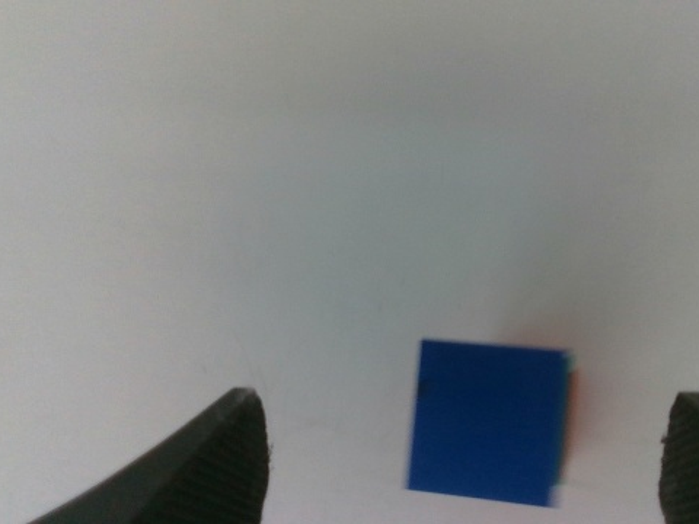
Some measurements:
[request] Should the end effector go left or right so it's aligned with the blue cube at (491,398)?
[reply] Right.
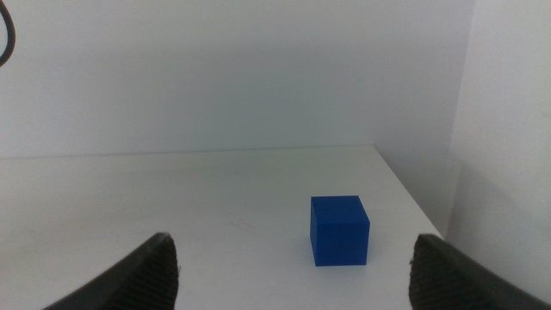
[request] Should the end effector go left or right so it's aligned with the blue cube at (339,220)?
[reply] Right.
